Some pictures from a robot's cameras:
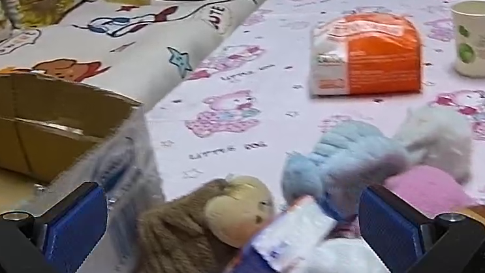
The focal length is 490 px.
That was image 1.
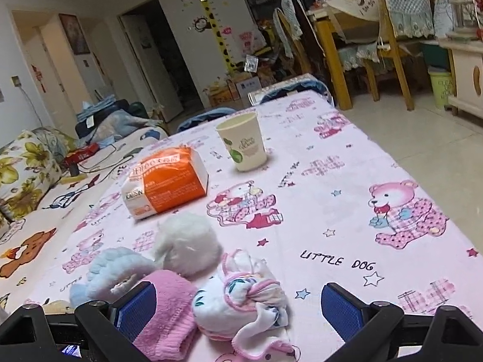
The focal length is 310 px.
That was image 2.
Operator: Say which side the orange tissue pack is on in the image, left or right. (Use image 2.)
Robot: left
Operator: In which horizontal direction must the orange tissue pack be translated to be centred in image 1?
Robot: left
